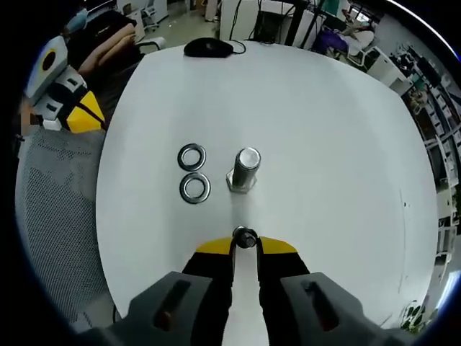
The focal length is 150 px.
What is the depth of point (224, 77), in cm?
23.2
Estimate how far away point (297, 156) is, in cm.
19.3
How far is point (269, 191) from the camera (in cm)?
17.4
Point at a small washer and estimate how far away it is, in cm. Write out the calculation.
Location: (196, 176)
Edge pixels: (195, 172), (195, 203)
Apparent size = 203 − 172 = 31 px
Real size ≈ 3.6 cm
Depth = focal length × real size / apparent size = 150 × 3.6 / 31 = 17.4 cm
